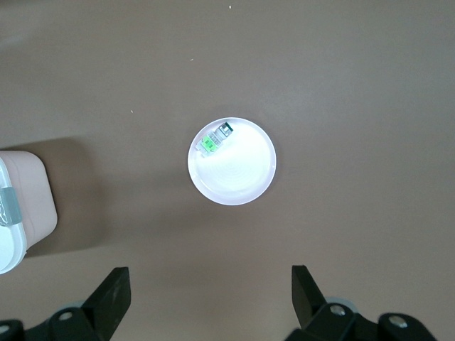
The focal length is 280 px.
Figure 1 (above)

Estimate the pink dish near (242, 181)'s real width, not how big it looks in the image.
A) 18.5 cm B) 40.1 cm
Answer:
A)
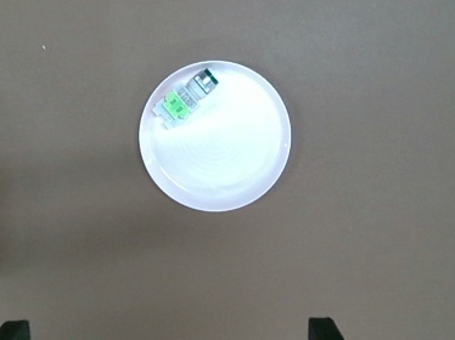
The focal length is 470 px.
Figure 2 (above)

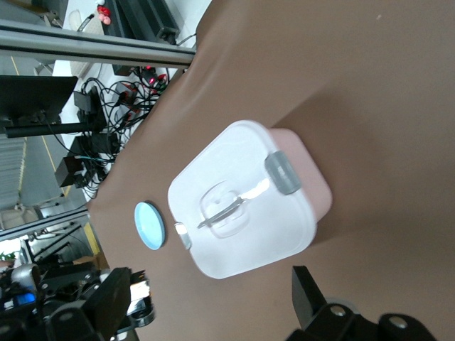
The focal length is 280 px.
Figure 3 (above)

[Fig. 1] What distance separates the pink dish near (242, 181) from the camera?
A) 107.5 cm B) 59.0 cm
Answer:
B)
